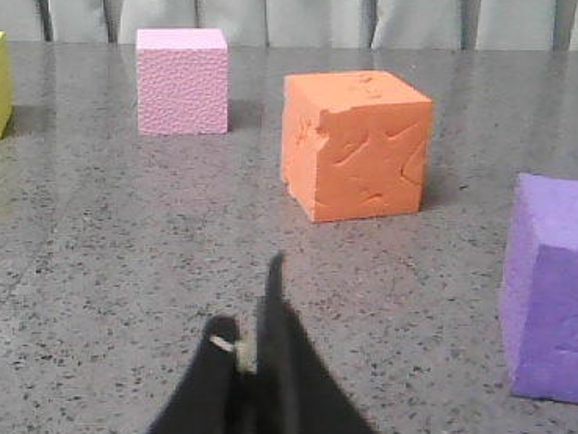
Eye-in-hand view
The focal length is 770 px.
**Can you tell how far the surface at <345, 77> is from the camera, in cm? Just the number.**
41.9

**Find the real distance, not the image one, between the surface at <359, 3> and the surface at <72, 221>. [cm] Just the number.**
44.3

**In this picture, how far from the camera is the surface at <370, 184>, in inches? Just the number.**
15.5

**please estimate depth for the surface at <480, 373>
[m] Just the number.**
0.288

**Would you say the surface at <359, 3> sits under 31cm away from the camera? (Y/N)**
N.

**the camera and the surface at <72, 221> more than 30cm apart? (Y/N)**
Y.

